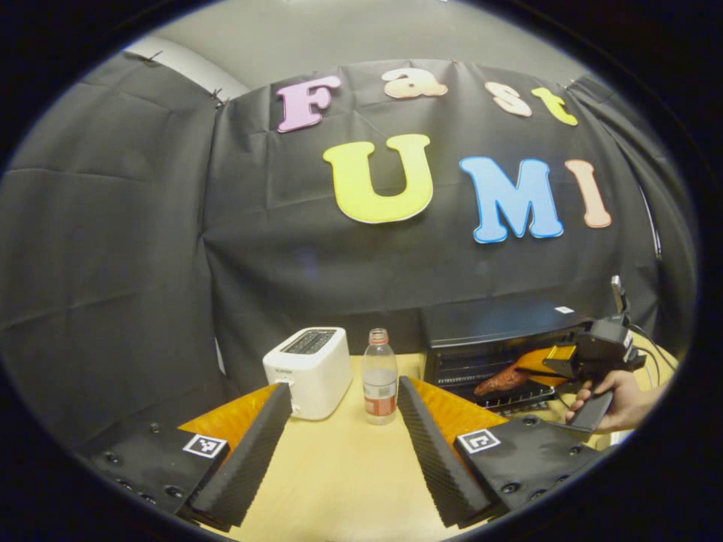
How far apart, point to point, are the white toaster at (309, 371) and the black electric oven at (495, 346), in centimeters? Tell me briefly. The white toaster at (309, 371) and the black electric oven at (495, 346) are 33.3 centimeters apart.
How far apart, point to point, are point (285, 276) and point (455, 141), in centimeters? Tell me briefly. Point (285, 276) and point (455, 141) are 79.9 centimeters apart.
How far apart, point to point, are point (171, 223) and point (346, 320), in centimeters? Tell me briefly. Point (171, 223) and point (346, 320) are 69.2 centimeters apart.
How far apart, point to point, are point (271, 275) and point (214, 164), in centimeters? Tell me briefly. Point (271, 275) and point (214, 164) are 60.0 centimeters apart.
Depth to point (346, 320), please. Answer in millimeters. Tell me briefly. Point (346, 320) lies at roughly 757 millimeters from the camera.
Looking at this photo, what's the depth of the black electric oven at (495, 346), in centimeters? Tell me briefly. The range from the camera to the black electric oven at (495, 346) is 34.3 centimeters.
